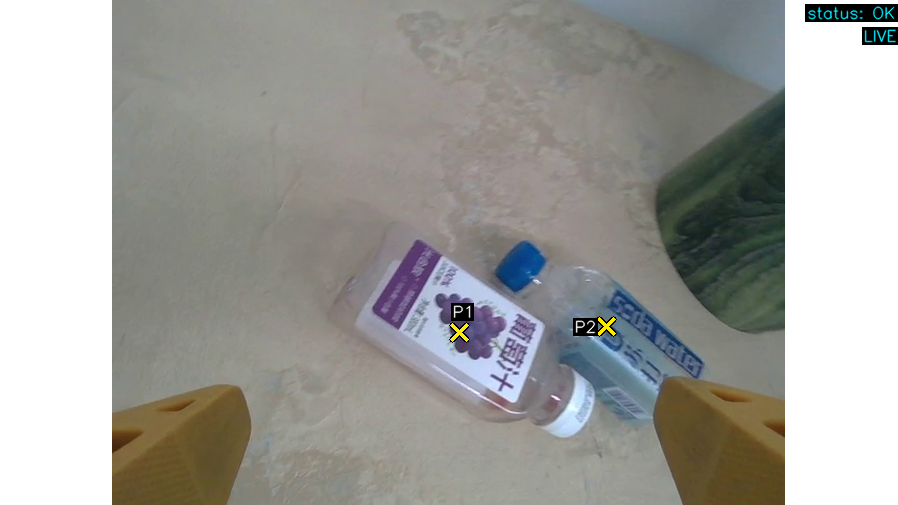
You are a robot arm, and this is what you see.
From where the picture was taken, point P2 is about 25 cm away.
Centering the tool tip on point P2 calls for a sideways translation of 10 cm right.
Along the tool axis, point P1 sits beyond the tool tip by 11 cm.
